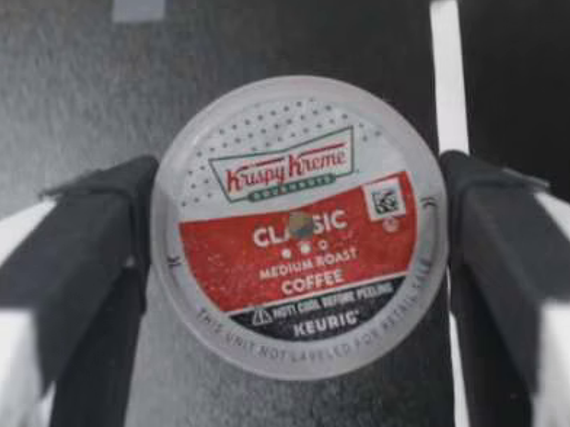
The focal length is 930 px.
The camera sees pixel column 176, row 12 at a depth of 0.324 meters.
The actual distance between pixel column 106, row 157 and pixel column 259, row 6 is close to 0.075 meters.
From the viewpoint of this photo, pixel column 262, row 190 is 0.119 meters away.
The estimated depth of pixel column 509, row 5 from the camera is 0.309 meters.
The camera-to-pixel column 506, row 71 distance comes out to 0.300 meters.
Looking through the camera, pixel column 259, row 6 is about 0.321 meters away.
